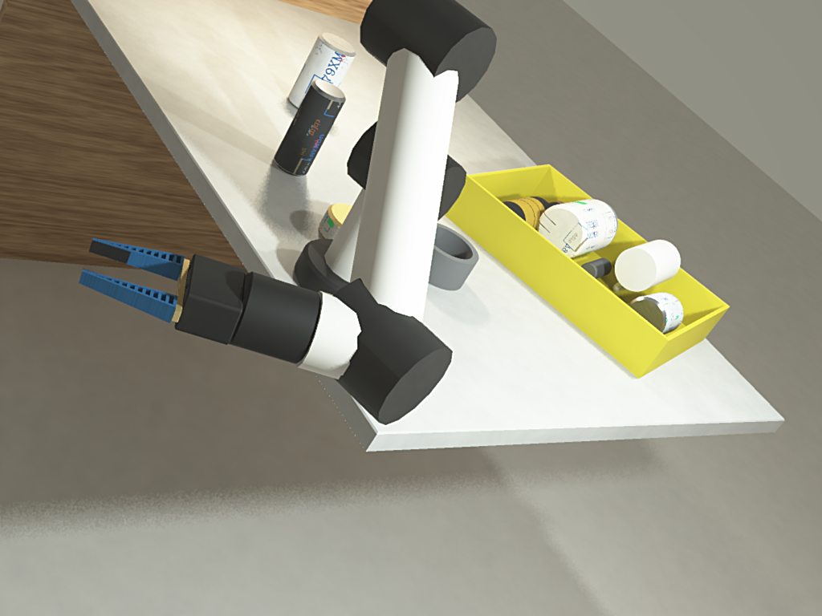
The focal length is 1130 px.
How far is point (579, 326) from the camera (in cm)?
167.8
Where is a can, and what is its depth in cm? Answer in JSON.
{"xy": [309, 127], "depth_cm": 156.8}
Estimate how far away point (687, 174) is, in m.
5.579
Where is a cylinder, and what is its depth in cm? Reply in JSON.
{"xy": [598, 268], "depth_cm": 183.0}
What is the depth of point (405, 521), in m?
2.264
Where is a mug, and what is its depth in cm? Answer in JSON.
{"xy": [646, 265], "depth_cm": 177.3}
